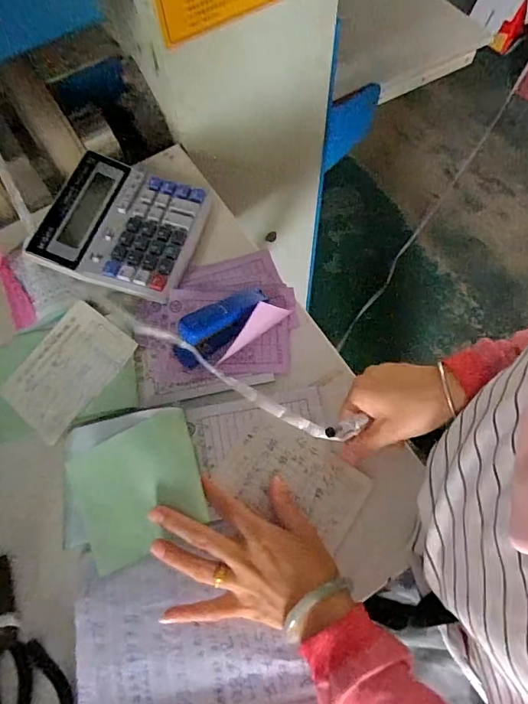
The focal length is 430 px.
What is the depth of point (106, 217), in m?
0.472
